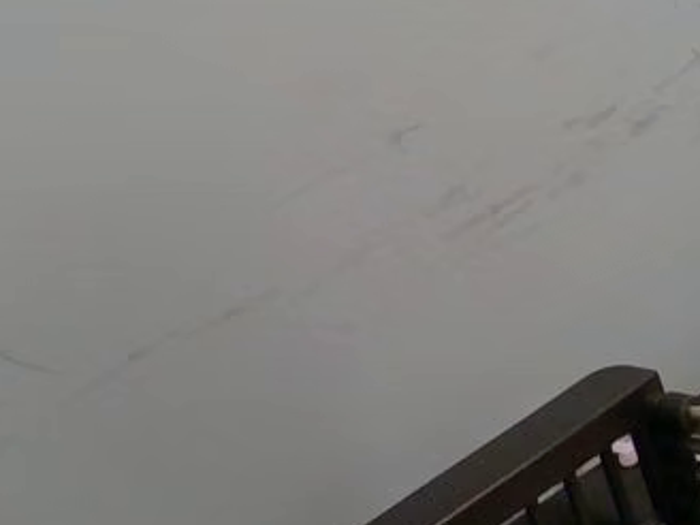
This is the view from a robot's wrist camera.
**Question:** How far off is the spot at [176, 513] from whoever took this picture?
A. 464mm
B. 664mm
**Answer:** A.

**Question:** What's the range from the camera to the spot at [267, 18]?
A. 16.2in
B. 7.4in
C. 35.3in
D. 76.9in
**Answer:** A.

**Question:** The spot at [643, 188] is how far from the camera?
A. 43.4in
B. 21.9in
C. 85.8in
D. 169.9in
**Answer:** B.

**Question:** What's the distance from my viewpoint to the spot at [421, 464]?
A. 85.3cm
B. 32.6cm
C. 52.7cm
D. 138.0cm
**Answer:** C.

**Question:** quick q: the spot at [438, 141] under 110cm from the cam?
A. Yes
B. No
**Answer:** A.

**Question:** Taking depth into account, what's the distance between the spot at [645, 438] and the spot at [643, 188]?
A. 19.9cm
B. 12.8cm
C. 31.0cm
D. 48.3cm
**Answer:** A.

